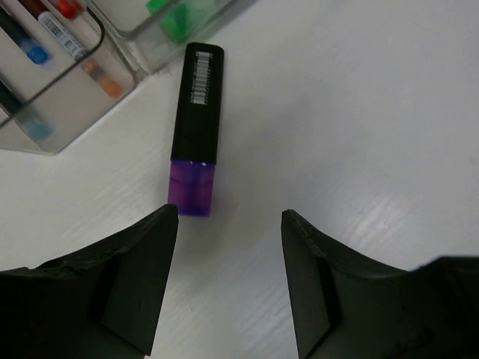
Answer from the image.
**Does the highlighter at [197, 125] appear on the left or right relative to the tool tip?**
left

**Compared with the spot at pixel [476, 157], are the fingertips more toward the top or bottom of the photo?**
bottom

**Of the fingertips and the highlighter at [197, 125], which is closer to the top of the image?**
the highlighter at [197, 125]

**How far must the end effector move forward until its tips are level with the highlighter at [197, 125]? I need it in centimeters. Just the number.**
5.3

